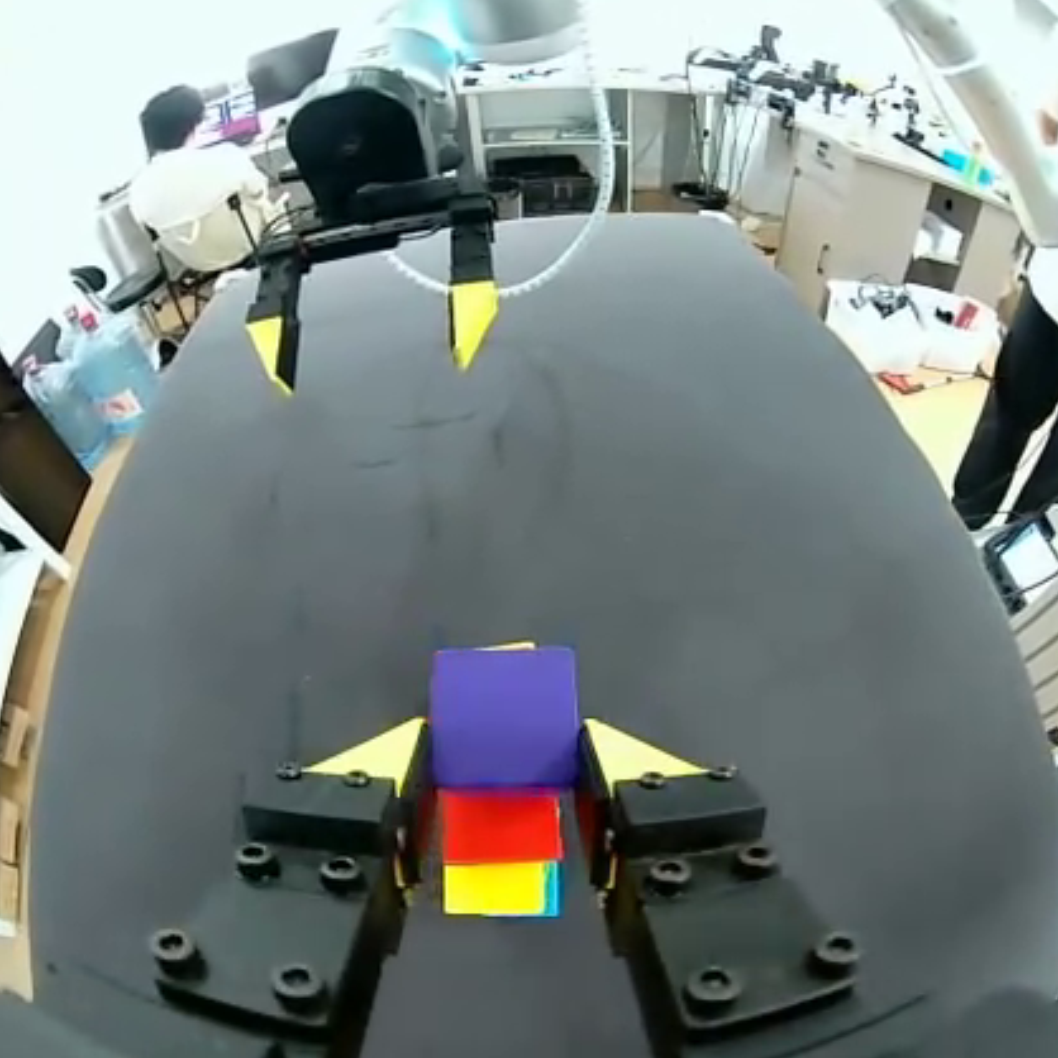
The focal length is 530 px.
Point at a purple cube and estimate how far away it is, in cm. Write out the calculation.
Pixel: (504, 704)
Opposite edges: (431, 718), (578, 718)
Apparent size = 578 − 431 = 147 px
Real size ≈ 3.1 cm
Depth = focal length × real size / apparent size = 530 × 3.1 / 147 = 11.2 cm
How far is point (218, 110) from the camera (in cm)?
161.1
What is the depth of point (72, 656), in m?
0.287
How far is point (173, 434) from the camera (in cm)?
41.6
